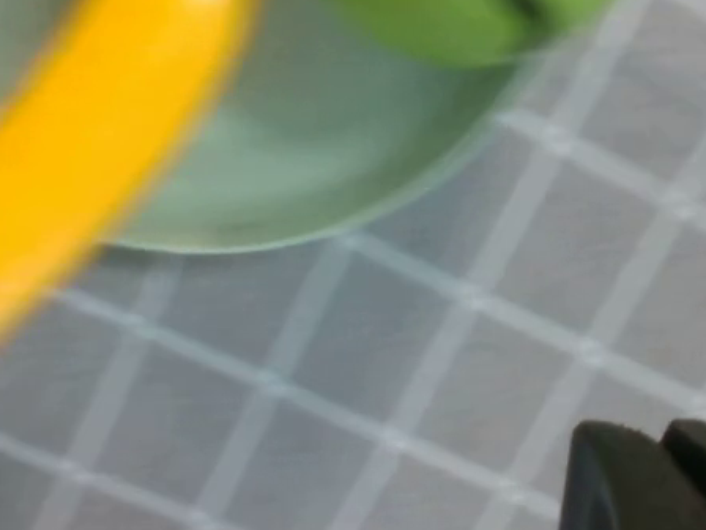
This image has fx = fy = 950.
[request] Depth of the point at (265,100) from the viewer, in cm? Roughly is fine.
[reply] Looks like 25 centimeters.
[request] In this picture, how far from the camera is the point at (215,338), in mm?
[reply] Depth: 260 millimeters.
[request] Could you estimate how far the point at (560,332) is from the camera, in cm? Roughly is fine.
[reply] The depth is 27 centimeters.
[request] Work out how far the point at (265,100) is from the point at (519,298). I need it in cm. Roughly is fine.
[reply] Estimated: 9 centimeters.
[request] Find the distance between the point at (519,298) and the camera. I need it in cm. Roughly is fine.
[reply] The depth is 27 centimeters.
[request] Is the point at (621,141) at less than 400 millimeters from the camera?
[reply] Yes
